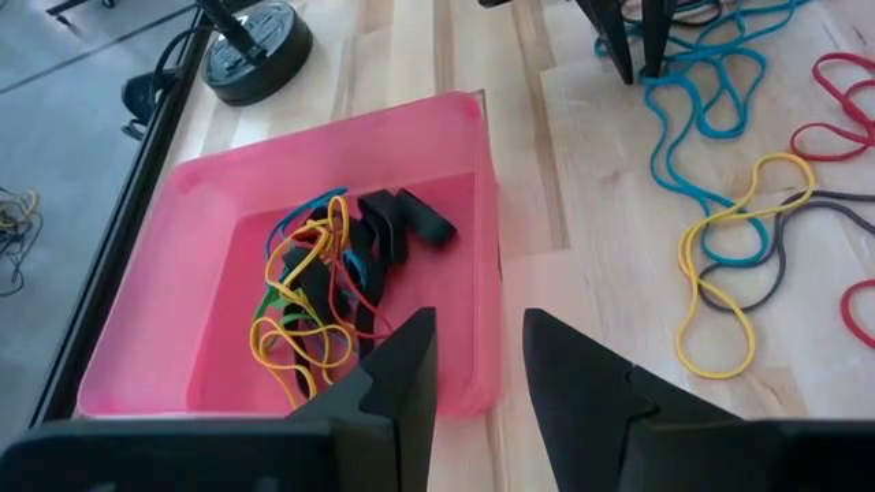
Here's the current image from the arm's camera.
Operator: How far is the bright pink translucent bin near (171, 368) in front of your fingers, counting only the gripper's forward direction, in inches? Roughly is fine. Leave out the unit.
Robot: 7
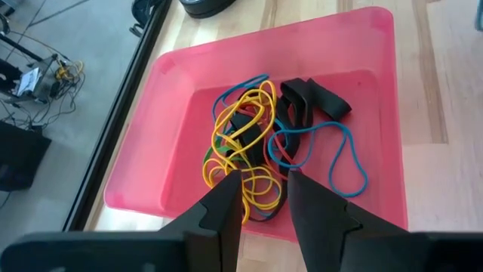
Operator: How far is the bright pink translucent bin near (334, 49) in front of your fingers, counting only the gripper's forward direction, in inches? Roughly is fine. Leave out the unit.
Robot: 6
